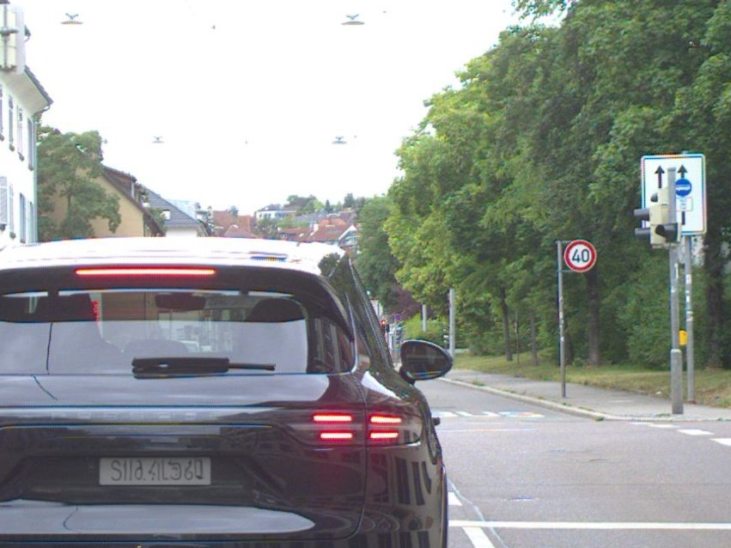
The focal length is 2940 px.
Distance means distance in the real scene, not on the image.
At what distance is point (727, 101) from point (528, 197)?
21761 mm

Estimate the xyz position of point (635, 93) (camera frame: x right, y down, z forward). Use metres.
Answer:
(4.74, -3.16, 51.81)

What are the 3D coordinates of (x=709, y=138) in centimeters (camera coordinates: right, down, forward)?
(561, -219, 4815)

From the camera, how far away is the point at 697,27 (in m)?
48.4

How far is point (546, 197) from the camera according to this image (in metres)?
67.0

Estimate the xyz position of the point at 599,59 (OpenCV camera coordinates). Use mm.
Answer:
(4650, -4237, 58704)

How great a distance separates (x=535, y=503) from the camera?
2094 cm

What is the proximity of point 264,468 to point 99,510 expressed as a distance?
518 mm

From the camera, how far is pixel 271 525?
902 cm

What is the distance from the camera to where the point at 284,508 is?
8938mm

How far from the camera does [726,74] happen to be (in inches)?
2028

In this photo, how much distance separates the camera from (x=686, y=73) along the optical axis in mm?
48583

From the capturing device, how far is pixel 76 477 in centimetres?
895

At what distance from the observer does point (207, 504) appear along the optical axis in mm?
9008

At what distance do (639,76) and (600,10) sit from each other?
269 inches
